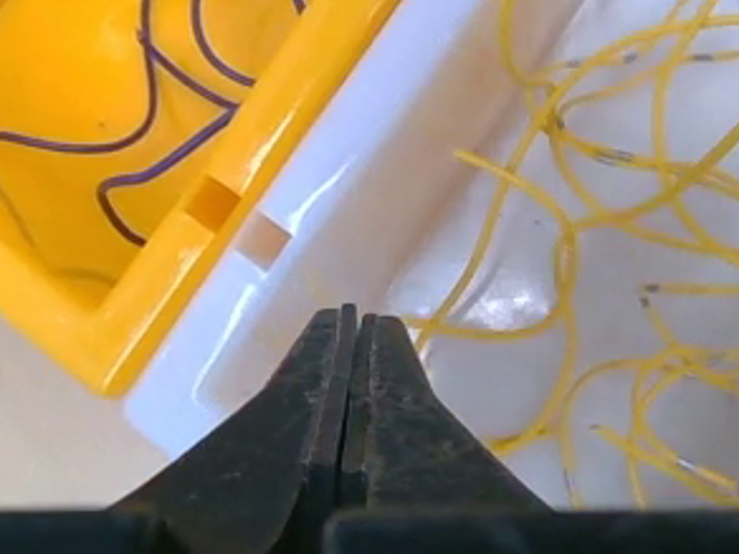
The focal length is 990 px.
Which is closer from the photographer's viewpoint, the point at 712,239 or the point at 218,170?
the point at 218,170

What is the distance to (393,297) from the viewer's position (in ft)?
0.73

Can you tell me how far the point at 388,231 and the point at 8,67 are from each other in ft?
0.37

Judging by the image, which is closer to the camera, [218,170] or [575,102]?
[218,170]

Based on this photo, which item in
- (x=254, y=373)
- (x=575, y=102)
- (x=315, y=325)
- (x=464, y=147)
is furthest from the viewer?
(x=575, y=102)

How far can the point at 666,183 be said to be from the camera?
21.4 centimetres

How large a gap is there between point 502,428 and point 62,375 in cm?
10.5

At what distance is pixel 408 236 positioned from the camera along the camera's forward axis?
20.6 centimetres

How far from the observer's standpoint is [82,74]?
0.24 metres

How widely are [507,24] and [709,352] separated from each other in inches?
3.56

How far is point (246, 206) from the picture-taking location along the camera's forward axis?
0.500ft

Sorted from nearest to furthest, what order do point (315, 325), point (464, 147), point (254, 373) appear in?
1. point (315, 325)
2. point (254, 373)
3. point (464, 147)

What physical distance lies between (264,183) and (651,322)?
102 mm

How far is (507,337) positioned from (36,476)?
117 millimetres

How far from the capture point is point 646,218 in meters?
0.22

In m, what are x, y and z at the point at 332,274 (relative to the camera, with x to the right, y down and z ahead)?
(-0.006, -0.001, 0.173)

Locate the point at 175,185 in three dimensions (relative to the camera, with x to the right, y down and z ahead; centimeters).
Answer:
(-4.4, -2.1, 22.6)

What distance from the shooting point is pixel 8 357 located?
24.3 centimetres

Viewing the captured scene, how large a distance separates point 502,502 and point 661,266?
5.83 inches

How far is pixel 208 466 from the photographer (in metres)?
0.09

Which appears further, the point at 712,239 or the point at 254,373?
the point at 712,239

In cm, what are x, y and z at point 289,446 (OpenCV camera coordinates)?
(-0.7, 1.6, 9.4)

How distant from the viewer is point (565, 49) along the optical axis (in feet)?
0.72
